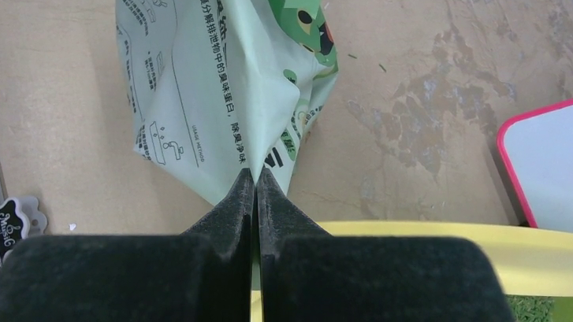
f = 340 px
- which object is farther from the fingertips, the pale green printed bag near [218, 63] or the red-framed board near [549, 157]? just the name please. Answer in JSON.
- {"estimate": "red-framed board"}
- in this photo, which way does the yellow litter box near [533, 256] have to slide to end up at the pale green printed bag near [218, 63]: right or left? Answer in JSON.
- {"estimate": "left"}
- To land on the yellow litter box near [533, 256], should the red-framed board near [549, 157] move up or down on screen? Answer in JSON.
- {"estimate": "down"}
